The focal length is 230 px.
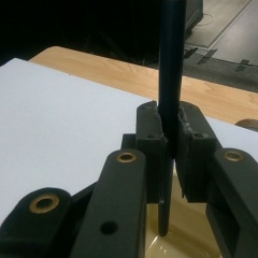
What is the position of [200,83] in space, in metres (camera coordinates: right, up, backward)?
(0.133, 0.085, -0.423)

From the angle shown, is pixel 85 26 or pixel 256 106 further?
pixel 85 26

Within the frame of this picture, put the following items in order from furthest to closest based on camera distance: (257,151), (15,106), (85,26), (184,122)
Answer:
(85,26), (15,106), (257,151), (184,122)

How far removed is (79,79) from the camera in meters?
0.468

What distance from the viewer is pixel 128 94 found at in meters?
0.405

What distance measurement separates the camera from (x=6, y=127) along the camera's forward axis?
16.21 inches

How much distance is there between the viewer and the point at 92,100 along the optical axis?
413 millimetres

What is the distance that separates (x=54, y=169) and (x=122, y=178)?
28.0cm

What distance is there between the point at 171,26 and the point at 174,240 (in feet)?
0.665

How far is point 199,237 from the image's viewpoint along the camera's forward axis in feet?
0.683

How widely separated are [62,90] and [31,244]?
42.7 centimetres

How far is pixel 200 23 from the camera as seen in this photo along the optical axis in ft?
6.868

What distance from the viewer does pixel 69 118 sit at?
393 millimetres

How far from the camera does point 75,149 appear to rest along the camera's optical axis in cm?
34.2

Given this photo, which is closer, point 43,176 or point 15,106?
point 43,176

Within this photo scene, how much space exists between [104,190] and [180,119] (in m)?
0.050

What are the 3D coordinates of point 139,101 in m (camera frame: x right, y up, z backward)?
(0.018, 0.045, -0.386)
